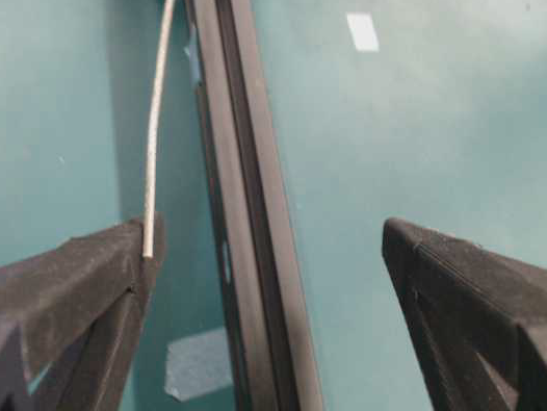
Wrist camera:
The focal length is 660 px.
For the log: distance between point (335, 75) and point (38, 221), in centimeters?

12.8

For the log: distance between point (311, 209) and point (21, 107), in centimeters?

10.8

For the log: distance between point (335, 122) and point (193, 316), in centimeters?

9.6

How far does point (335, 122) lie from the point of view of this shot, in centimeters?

25.6

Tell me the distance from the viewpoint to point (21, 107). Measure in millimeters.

229

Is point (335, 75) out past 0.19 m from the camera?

Yes

